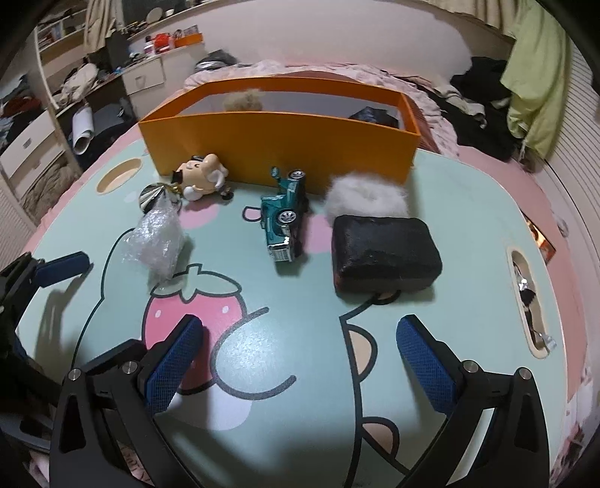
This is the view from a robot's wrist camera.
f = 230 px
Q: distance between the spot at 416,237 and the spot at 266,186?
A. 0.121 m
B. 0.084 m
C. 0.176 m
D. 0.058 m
A
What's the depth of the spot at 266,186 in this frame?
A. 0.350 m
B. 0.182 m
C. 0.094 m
B
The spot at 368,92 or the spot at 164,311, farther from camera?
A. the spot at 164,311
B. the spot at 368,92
B
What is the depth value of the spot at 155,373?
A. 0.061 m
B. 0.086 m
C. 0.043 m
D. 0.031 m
A
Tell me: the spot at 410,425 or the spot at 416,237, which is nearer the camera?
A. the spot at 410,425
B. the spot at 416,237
A
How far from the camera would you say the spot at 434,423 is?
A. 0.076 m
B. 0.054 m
A
